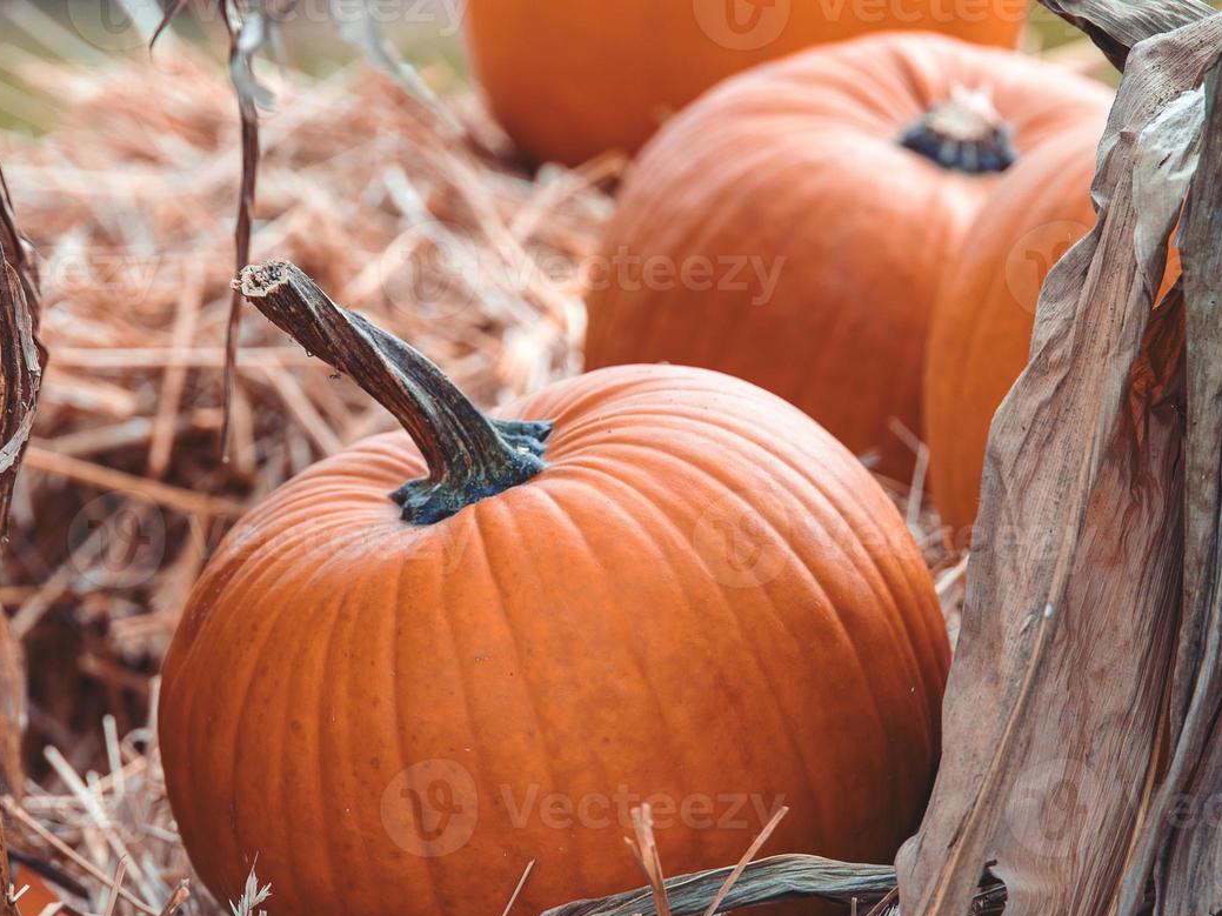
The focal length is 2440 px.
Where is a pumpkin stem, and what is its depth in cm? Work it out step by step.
Position in the image: (407, 396)
Endpoints: (255, 265), (514, 486)
Span in the image = √((514 − 255)² + (486 − 265)²) = 340 px
Actual span ≈ 11.5 cm
Distance = focal length × actual span / span in the image = 2440 × 11.5 / 340 = 82.5 cm
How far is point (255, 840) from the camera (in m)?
0.816
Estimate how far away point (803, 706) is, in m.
0.785
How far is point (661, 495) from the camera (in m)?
0.801
